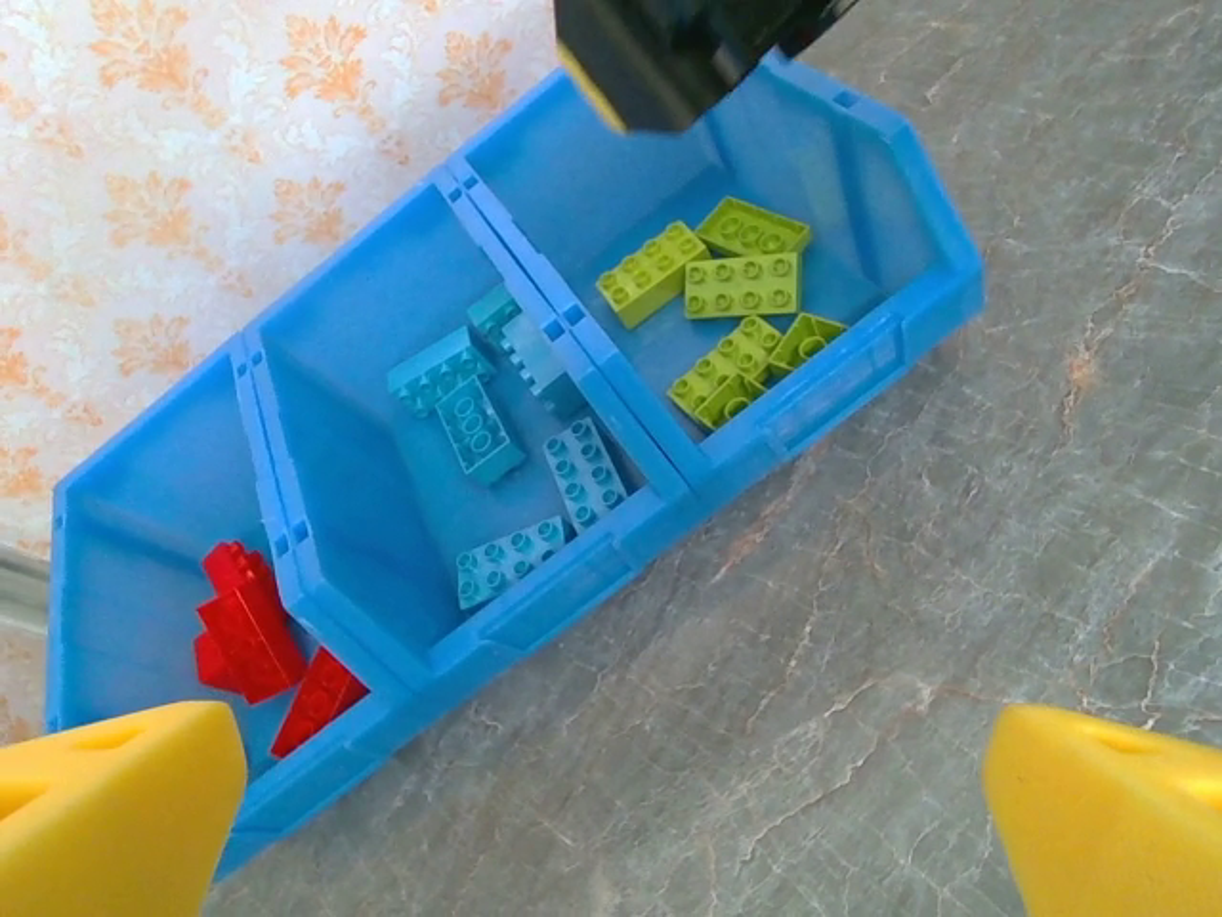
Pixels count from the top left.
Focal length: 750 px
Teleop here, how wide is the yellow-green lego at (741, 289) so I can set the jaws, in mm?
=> 33
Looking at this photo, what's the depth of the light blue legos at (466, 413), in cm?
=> 44.5
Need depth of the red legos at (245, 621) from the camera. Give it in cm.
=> 41.8
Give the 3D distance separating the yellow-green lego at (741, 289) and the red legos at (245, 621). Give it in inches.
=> 13.0
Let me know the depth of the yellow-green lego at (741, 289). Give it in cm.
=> 40.6
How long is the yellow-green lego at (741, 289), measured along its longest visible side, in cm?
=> 6.3
